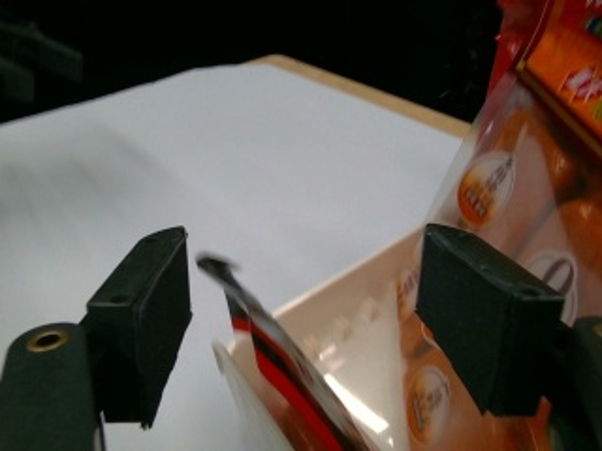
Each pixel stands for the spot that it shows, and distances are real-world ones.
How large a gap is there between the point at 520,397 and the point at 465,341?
0.042 ft

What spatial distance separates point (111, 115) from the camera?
1.812 ft

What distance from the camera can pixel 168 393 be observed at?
0.796 ft

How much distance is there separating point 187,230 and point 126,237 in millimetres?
54

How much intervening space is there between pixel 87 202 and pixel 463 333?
404 mm

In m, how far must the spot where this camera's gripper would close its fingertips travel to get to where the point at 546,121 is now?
0.125

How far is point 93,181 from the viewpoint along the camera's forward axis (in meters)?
0.426

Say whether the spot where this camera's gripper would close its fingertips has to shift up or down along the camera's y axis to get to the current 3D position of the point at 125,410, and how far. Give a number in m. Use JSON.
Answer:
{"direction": "down", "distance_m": 0.025}

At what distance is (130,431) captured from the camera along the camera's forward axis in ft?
0.738

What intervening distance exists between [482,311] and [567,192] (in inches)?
3.97

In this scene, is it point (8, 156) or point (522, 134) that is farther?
point (8, 156)

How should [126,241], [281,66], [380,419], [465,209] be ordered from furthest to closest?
[281,66] > [126,241] > [380,419] > [465,209]

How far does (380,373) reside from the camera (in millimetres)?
251

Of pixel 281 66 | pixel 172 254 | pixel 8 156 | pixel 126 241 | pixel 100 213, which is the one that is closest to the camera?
pixel 172 254

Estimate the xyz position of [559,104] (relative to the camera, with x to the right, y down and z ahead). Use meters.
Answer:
(0.102, -0.048, 0.168)

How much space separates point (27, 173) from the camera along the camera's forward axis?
44.1 cm

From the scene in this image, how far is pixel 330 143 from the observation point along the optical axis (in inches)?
18.82

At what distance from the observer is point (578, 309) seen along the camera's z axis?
0.129m

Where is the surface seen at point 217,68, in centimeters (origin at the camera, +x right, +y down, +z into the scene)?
(-14.2, -26.5, 68.0)

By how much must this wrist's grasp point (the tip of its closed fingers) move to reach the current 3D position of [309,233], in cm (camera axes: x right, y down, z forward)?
(0.6, 0.1, 24.4)

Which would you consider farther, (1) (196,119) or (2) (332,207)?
(1) (196,119)

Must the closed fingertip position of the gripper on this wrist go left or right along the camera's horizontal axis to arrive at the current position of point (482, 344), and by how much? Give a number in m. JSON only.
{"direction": "right", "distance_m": 0.032}

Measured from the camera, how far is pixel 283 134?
0.497m

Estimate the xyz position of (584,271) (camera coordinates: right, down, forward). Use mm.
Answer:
(88, 14, 133)

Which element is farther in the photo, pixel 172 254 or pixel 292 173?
pixel 292 173

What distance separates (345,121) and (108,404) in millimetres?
487
